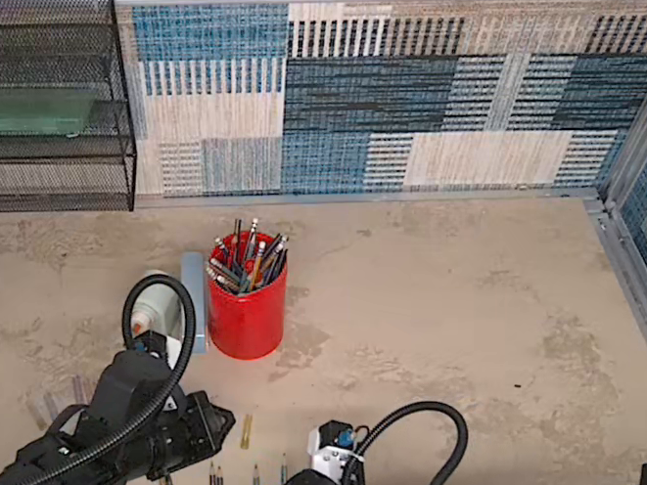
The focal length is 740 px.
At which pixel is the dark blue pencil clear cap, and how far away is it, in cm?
(210, 470), 93.4 cm
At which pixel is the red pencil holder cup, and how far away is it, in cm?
(247, 269), 96.0 cm
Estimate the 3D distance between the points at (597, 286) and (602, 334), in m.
0.096
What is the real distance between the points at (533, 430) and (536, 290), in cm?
23.8
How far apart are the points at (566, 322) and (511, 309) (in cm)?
7.6
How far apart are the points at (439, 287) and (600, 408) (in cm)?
27.2
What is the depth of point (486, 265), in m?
1.143
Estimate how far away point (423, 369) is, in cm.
103.0
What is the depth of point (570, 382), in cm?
101.5
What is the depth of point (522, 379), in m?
1.016
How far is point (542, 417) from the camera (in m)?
0.981
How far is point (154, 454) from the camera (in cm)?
71.9
